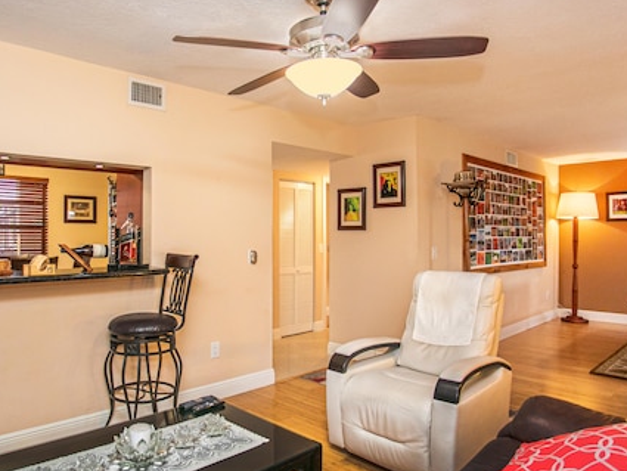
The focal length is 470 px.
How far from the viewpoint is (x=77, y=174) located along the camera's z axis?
130 inches

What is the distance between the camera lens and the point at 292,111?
4.27 metres

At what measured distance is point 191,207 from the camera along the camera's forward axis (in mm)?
3507

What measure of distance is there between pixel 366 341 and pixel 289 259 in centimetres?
336

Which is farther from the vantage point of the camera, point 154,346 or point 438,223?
point 438,223

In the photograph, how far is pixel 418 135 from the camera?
4544mm

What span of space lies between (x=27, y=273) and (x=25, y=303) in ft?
0.65

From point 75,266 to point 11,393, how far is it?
0.88m

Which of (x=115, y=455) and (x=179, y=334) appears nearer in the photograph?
(x=115, y=455)

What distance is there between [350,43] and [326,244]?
186 inches

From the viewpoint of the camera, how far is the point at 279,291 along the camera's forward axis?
19.8 feet

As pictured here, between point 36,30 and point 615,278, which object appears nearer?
point 36,30

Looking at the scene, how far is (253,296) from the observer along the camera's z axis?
3.96 metres

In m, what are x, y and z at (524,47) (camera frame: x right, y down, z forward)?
(1.25, -1.12, 3.02)

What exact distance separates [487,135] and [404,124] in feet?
4.95

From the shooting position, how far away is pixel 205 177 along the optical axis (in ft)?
11.8

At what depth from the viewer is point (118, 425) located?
6.12 ft

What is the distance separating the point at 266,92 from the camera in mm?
3649

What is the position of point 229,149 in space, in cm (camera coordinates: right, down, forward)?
(-70, -70, 378)

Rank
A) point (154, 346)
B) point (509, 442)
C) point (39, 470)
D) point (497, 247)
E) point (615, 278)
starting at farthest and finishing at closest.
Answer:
point (615, 278) > point (497, 247) > point (154, 346) > point (509, 442) > point (39, 470)

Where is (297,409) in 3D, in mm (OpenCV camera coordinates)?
(-128, 1289, 3435)

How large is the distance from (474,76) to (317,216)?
3526 mm

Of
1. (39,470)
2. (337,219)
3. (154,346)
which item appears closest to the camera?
(39,470)
